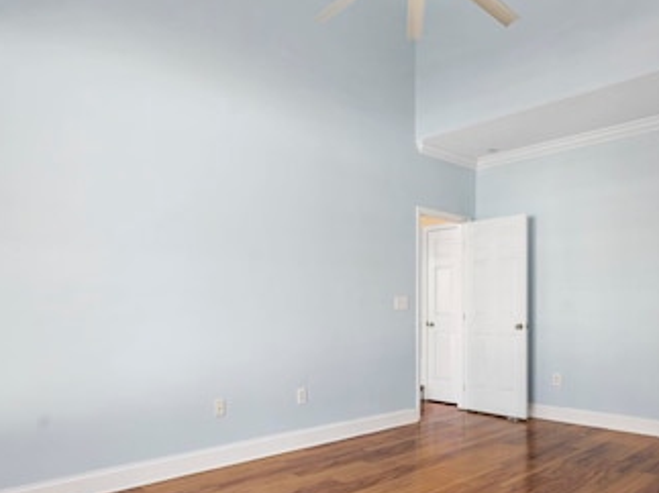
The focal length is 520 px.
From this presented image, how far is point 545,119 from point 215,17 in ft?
9.04

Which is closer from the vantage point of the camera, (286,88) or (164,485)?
(164,485)

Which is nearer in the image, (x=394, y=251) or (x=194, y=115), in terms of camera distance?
(x=194, y=115)

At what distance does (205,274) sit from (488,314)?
3.05 m

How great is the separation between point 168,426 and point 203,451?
32cm

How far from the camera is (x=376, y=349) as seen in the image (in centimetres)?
469

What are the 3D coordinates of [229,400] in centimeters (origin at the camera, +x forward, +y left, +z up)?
(372, 71, -114)

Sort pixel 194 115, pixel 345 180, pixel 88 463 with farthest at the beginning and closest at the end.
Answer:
pixel 345 180, pixel 194 115, pixel 88 463

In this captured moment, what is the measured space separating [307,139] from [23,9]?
6.41ft

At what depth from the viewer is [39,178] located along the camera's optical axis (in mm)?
3205

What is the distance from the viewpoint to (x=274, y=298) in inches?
160

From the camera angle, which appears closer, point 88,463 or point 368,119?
point 88,463

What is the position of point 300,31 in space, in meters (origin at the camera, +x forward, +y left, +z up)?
(4.53, 0.19, 1.69)

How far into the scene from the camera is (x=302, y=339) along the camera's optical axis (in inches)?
165

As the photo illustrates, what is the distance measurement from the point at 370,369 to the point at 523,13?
329cm

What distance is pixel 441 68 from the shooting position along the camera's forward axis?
5102 mm

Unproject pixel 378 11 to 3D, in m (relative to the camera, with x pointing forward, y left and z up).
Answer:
(5.12, -0.50, 2.12)

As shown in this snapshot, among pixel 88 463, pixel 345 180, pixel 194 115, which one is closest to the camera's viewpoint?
pixel 88 463

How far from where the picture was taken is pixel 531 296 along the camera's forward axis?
17.0 ft

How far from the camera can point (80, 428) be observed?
3.12m

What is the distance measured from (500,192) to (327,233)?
2248 mm

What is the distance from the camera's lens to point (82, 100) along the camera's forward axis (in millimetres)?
3412

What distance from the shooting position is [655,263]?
4.31m
